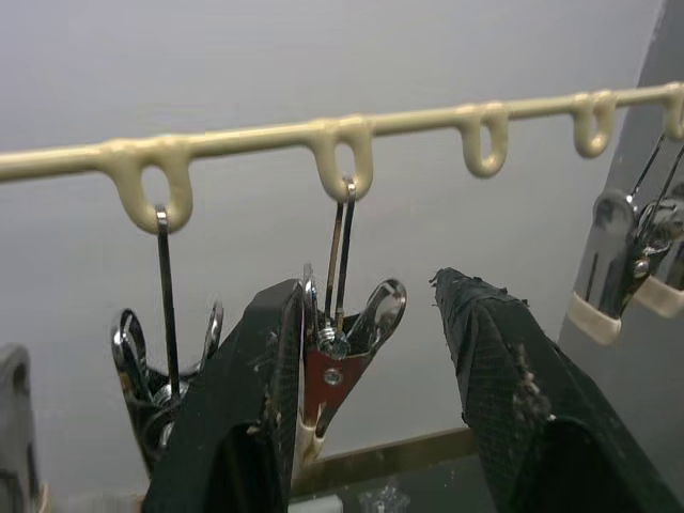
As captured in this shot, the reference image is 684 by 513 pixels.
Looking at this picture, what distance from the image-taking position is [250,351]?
0.232 feet

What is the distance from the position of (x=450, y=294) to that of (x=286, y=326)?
0.04 meters

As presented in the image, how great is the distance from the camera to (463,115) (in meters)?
0.14

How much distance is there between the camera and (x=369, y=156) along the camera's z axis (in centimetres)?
14.3

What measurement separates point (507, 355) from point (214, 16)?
2.213ft

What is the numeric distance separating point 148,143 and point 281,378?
0.08 metres

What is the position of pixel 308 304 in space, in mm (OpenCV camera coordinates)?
(-9, 14, 119)

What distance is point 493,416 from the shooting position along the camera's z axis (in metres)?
0.07

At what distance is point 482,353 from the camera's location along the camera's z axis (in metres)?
0.08

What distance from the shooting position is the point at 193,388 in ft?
0.21

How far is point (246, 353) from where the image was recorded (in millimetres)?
70

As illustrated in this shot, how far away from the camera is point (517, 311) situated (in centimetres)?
7.9

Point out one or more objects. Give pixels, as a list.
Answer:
- metal clip (341, 346)

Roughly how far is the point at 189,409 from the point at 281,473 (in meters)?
0.02

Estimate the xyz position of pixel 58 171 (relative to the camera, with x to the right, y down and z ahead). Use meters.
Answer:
(-0.077, -0.022, 0.114)
